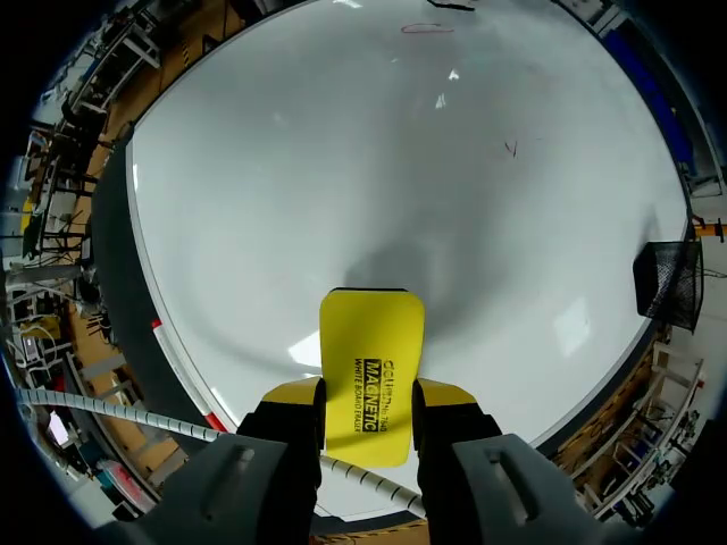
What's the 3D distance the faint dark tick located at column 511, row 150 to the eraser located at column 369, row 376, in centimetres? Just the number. 18.7
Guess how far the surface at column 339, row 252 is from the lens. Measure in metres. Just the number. 0.155
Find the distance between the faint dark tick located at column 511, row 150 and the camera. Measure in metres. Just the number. 0.143
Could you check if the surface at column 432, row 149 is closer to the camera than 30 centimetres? Yes.
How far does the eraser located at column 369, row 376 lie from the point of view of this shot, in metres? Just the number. 0.107
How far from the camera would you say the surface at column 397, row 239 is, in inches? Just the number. 6.0
